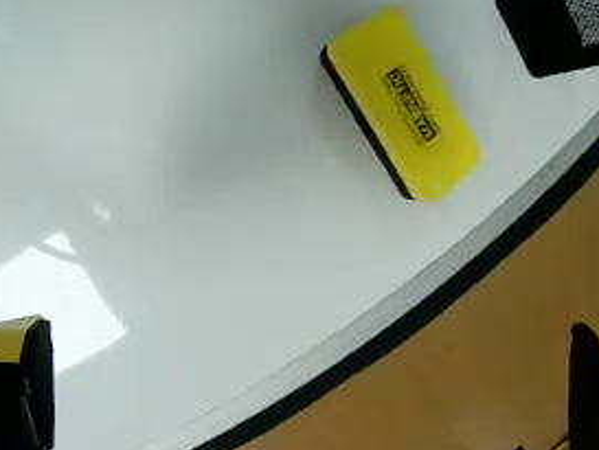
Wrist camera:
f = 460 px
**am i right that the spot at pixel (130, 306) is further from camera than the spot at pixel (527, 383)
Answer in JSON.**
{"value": false}

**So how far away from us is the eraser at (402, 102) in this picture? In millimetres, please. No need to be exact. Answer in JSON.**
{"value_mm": 247}

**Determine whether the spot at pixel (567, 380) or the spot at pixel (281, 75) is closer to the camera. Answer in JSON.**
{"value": "spot at pixel (281, 75)"}

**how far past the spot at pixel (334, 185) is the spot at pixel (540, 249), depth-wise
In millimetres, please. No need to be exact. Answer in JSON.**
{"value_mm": 1051}

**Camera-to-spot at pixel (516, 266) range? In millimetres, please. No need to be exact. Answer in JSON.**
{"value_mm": 1297}

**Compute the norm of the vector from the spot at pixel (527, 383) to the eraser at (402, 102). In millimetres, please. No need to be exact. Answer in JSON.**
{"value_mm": 1471}

